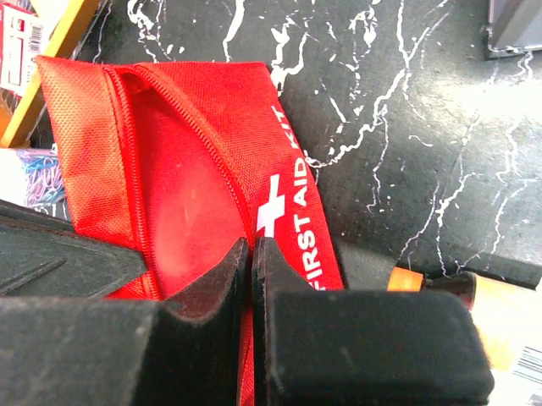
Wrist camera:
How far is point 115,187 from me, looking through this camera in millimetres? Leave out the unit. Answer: 145
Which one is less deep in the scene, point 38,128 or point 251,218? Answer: point 251,218
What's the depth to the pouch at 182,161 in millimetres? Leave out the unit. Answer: 154
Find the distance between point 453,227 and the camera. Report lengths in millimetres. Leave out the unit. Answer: 189
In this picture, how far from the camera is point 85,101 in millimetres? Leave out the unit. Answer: 128
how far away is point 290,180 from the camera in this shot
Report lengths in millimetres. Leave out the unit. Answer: 167
